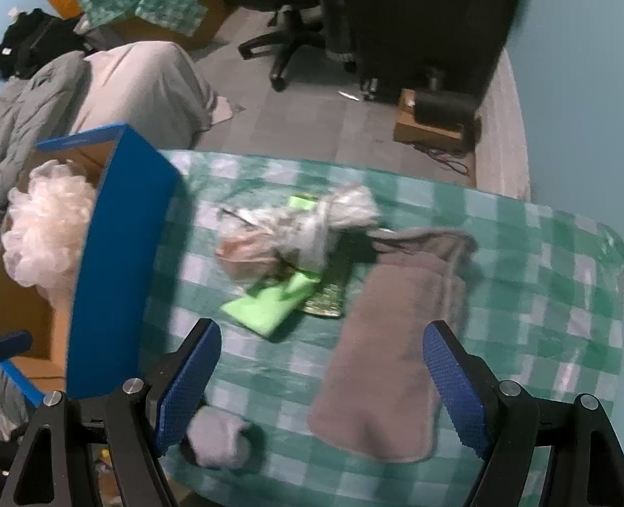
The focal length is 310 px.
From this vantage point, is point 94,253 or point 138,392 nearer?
point 138,392

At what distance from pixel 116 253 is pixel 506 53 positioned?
3.403 ft

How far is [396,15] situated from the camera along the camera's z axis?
671 mm

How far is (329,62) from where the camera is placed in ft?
4.03

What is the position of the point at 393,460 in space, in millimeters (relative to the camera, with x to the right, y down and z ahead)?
(69, 181, 217)

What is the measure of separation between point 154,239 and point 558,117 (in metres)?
0.69

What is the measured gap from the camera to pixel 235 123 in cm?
123.0

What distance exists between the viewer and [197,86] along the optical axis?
3.675 ft

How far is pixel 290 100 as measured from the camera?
120.9 cm

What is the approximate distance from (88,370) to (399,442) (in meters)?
0.29

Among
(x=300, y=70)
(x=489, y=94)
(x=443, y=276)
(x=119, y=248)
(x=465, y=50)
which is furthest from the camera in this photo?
(x=300, y=70)

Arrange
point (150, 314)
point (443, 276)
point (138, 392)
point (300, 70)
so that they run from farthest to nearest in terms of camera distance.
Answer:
point (300, 70) > point (150, 314) > point (443, 276) > point (138, 392)

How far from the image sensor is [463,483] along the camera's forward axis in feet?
0.69

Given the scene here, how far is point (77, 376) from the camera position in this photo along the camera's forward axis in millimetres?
205

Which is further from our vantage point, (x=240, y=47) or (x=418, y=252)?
(x=240, y=47)

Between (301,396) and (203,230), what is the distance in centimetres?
20.0

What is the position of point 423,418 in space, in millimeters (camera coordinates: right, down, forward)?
(90, 136, 214)

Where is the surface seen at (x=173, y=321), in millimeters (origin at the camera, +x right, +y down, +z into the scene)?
(-150, 74, 304)

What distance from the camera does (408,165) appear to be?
3.443ft

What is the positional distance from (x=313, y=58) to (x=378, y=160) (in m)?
0.66

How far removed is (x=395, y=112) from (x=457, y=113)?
299 mm

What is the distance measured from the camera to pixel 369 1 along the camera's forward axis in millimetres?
644

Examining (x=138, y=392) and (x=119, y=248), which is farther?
(x=119, y=248)
